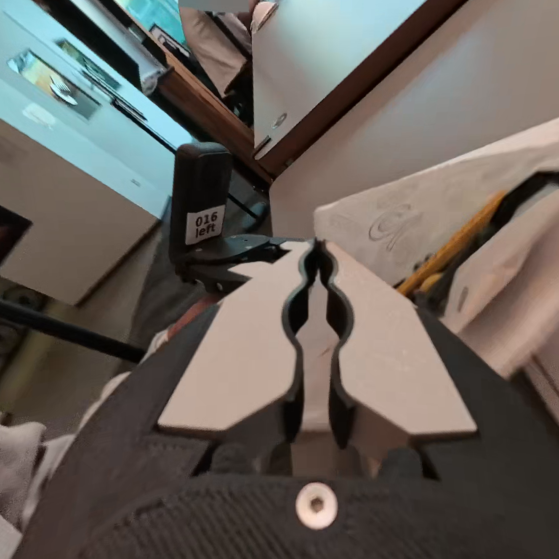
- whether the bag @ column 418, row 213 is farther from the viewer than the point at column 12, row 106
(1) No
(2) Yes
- 1
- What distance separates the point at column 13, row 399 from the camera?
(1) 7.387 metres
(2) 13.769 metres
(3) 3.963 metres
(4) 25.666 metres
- 3
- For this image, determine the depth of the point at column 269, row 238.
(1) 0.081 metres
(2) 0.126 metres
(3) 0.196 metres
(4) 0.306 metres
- 4
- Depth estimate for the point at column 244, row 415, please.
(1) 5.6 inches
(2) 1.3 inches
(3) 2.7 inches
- 3
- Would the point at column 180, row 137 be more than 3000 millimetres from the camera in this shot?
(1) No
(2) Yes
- 2
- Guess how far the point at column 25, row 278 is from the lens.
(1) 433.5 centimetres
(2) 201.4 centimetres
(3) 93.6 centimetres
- 1
